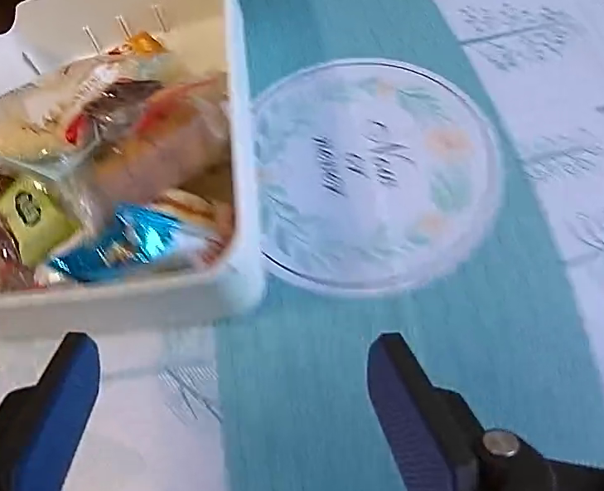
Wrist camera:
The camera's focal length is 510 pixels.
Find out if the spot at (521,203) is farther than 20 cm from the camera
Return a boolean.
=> True
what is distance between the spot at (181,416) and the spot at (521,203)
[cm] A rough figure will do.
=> Around 26 cm.
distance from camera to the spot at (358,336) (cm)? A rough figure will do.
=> Its depth is about 30 cm.
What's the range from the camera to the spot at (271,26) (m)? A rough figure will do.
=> Roughly 0.44 m.
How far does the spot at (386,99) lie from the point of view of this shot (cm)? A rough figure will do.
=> I'd say 38 cm.
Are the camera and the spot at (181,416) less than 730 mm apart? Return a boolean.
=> True
